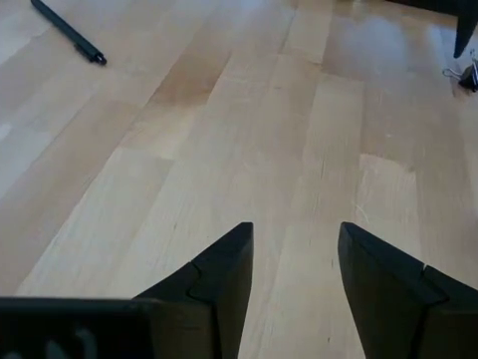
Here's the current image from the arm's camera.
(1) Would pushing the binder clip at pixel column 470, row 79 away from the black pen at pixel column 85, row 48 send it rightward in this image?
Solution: Yes
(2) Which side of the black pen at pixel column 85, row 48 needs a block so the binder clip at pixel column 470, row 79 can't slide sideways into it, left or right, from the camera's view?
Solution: Right
